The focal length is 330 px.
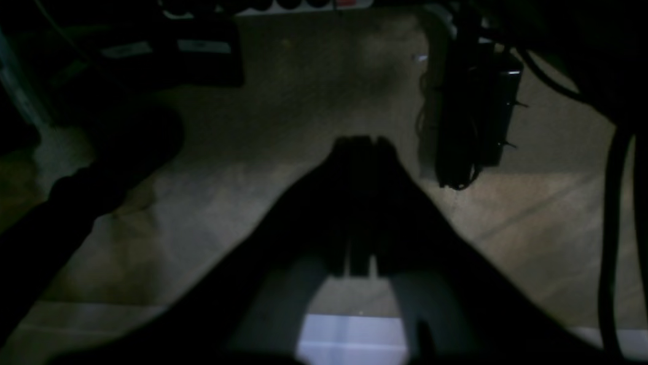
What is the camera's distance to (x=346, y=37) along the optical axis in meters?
0.598

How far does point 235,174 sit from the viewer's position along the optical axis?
2.695ft

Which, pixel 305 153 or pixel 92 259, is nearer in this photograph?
pixel 305 153

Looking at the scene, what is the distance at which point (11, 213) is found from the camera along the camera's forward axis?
39.59 inches

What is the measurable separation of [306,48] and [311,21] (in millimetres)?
48

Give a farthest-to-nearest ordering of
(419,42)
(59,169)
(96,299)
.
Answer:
(96,299)
(59,169)
(419,42)

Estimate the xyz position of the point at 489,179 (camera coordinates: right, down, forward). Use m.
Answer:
(0.394, -0.007, 0.763)

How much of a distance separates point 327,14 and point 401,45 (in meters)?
0.141

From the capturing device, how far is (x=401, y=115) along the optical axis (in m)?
0.674

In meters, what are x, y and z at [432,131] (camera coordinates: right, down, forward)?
(0.229, -0.109, 0.686)

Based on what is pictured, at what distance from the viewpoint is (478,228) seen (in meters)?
0.845

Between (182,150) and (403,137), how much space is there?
0.505m

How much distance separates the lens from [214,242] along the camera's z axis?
981 millimetres

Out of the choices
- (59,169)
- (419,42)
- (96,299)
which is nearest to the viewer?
(419,42)

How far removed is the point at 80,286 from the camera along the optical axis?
3.921 feet

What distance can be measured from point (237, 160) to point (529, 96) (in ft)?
2.123

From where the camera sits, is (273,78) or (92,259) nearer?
(273,78)

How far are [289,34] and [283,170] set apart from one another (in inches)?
11.96

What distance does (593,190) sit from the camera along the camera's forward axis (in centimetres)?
74.8

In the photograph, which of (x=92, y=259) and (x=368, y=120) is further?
(x=92, y=259)

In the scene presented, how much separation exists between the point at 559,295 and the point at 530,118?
627 mm

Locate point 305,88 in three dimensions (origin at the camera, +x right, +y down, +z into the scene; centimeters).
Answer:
(-3.5, -18.7, 66.6)

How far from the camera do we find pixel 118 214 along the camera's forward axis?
958 mm
